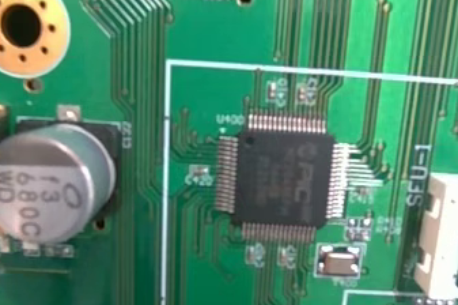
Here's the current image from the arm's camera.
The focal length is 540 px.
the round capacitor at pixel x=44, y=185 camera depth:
5 centimeters
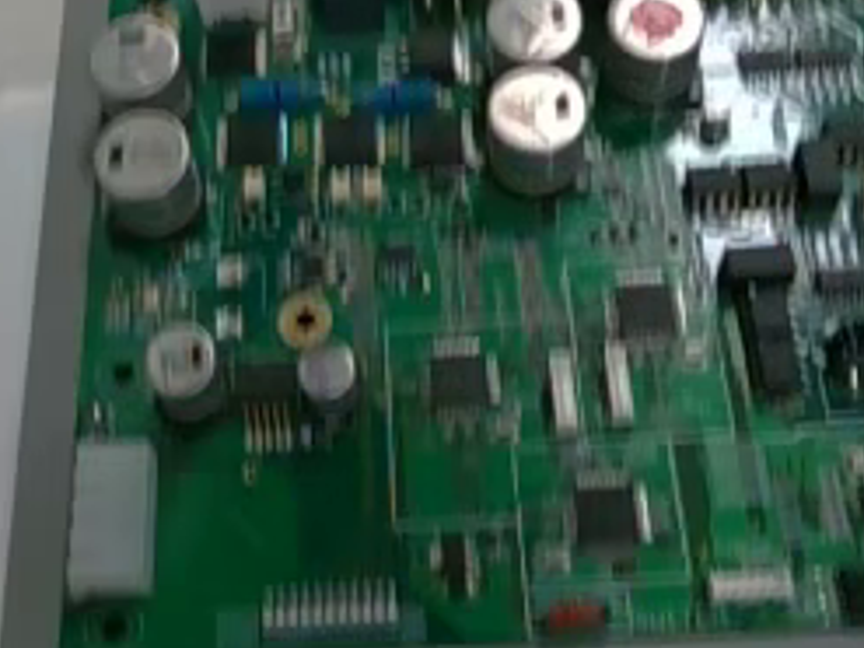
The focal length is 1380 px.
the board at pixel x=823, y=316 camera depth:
24 centimeters
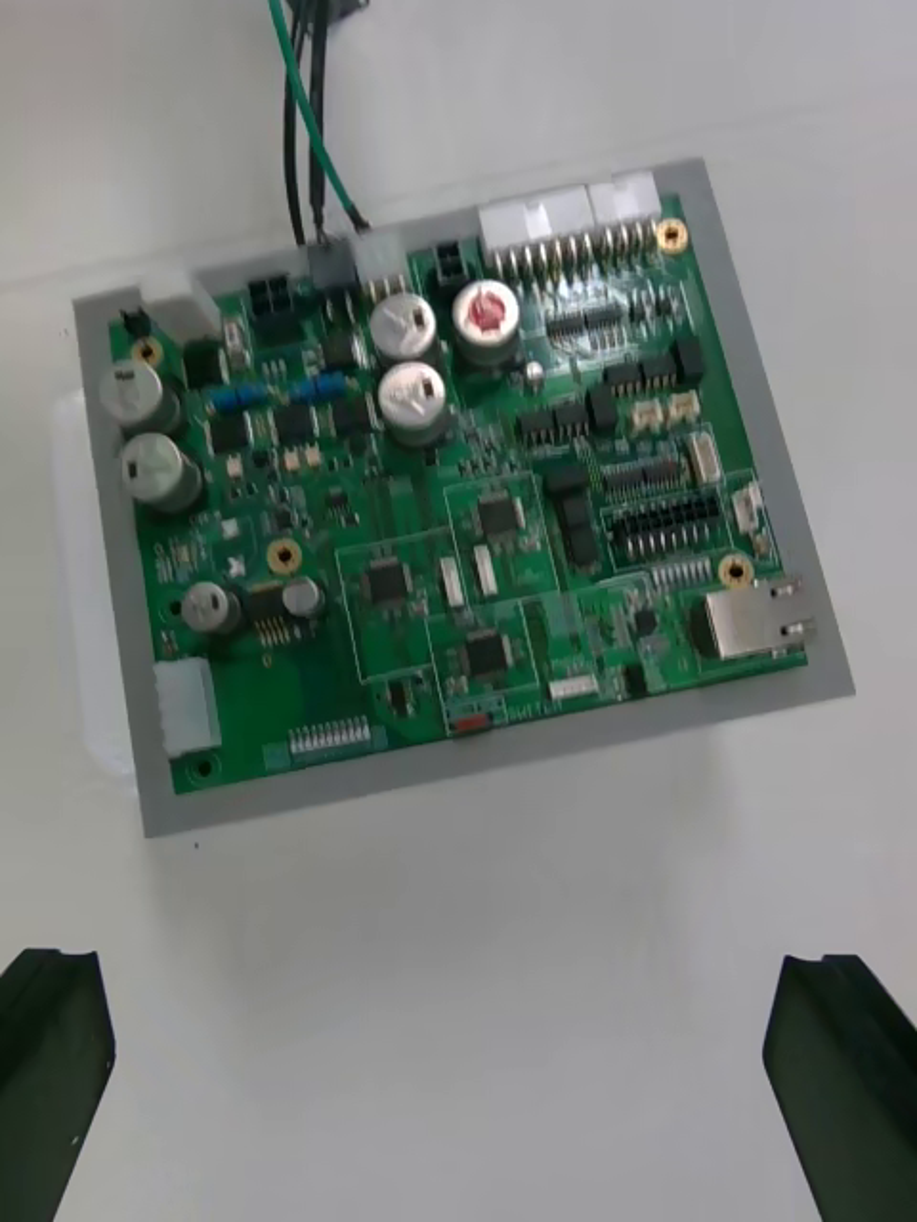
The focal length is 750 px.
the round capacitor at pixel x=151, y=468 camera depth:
20 centimeters
